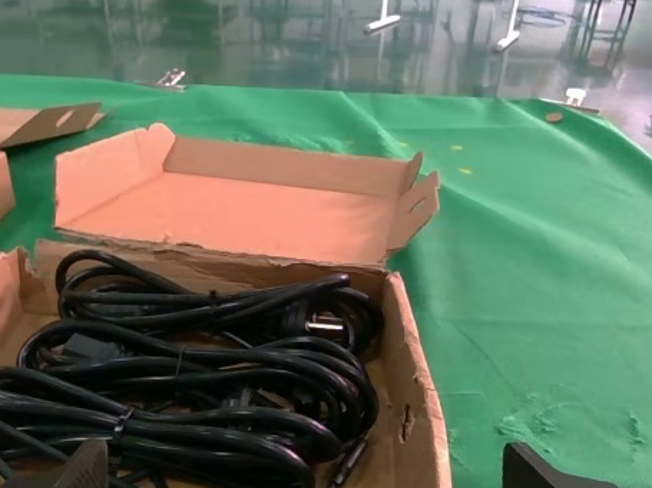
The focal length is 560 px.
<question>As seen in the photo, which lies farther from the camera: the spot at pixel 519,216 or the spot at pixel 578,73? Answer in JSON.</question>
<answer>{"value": "spot at pixel 578,73"}</answer>
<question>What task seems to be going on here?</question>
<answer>Packing or unpacking cables</answer>
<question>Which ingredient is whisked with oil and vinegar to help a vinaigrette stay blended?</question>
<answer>Mustard</answer>
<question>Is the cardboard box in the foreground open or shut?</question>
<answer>Open</answer>
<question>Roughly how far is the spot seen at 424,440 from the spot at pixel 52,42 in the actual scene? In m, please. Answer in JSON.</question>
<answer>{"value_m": 3.86}</answer>
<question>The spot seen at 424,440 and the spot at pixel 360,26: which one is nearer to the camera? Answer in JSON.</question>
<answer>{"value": "spot seen at 424,440"}</answer>
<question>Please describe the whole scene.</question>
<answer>An open cardboard box holding bundled black cables sits on a table covered with a green cloth. Part of another cardboard box is at the left edge, and clips hold the cloth along the table's far edge. A shiny floor with white and dark stand or furniture legs is visible in the background.</answer>
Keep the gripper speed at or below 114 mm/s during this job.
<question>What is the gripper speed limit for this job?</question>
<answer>114 mm/s</answer>
